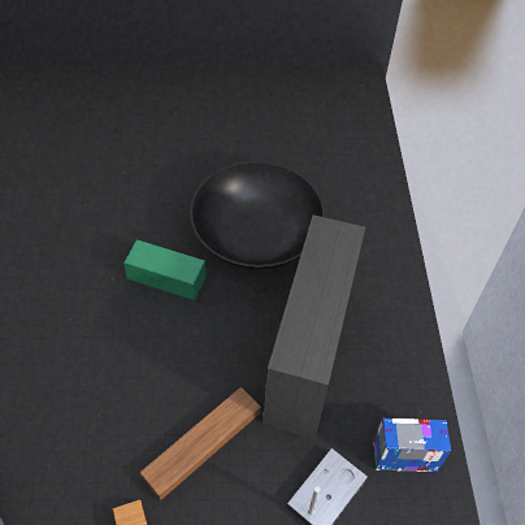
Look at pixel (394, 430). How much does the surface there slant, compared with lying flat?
0 degrees
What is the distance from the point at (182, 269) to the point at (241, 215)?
13.5 cm
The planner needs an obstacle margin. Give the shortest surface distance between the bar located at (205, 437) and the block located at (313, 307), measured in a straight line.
0.5 cm
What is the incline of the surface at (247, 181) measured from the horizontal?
51 degrees
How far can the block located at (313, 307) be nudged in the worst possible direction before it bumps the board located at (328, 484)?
2.1 cm
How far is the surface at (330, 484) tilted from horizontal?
0 degrees
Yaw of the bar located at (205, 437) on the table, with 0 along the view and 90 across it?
43 degrees
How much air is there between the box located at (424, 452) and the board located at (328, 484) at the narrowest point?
1.6 cm
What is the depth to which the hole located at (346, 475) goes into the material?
0.5 cm
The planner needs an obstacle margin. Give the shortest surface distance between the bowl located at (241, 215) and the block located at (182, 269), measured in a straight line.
1.3 cm
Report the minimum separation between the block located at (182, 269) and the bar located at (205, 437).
13.1 cm
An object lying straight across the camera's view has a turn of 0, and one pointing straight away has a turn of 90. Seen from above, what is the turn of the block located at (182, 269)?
19 degrees
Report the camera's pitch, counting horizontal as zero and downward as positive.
55 degrees
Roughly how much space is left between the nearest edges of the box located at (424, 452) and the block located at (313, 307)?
6.0 cm
